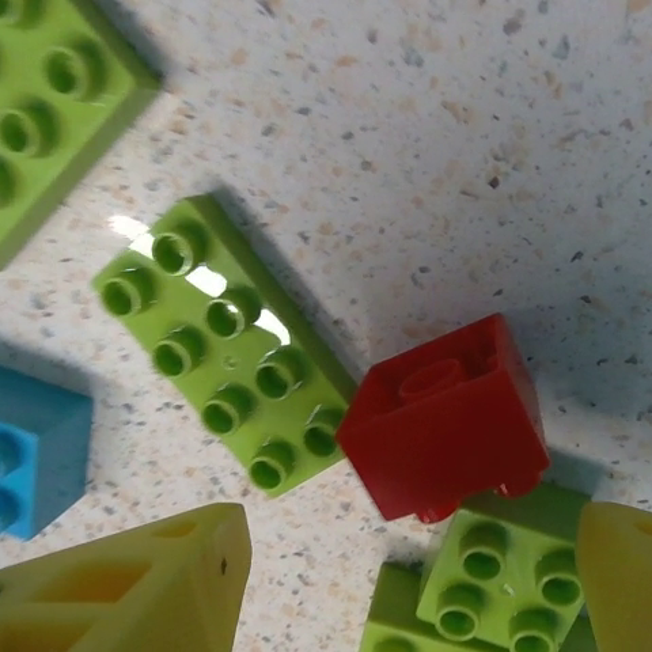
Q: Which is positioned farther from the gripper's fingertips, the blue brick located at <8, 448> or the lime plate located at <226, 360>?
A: blue brick
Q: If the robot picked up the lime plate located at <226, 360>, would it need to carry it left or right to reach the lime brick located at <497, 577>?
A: right
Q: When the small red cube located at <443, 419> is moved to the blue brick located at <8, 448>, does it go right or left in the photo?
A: left
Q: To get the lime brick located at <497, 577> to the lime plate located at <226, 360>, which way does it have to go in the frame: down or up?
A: up
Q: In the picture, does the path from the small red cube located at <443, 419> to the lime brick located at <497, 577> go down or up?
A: down
